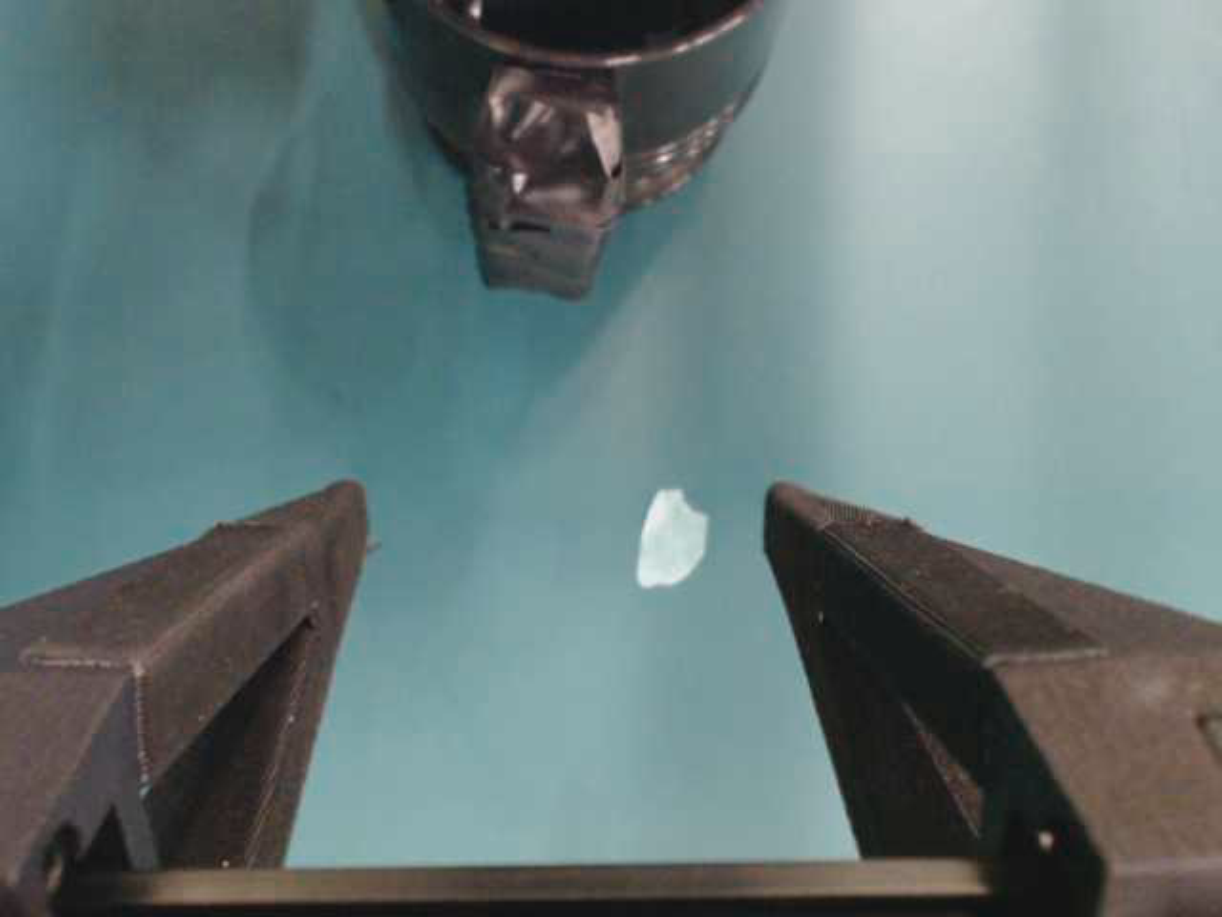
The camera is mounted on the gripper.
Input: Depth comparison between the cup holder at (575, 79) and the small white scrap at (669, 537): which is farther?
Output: the small white scrap
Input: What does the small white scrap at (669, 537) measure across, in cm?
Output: 1.3 centimeters
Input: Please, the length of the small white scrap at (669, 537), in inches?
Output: 0.8 inches
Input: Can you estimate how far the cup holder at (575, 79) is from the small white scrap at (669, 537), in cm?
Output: 9.2 centimeters
